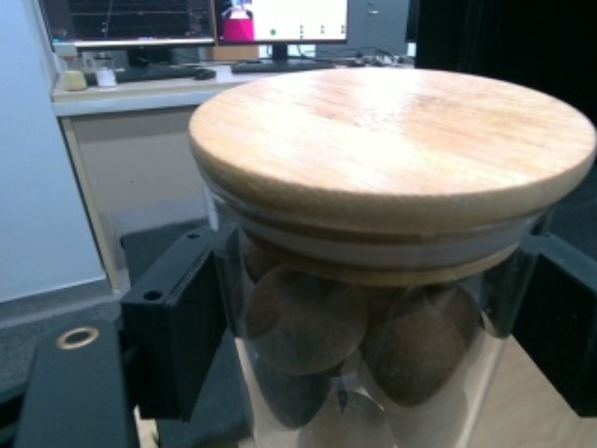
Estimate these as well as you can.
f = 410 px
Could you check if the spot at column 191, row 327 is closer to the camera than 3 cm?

No.

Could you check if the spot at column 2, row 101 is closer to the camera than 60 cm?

No.

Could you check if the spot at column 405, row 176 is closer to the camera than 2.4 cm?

No.

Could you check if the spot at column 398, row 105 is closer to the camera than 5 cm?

No.

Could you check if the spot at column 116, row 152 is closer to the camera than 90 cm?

No.

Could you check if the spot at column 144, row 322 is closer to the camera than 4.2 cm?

No.

